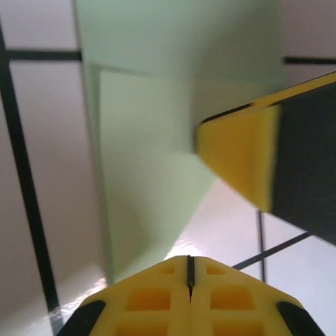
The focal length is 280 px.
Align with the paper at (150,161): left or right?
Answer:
left
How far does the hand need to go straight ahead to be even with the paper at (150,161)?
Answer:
1.2 inches
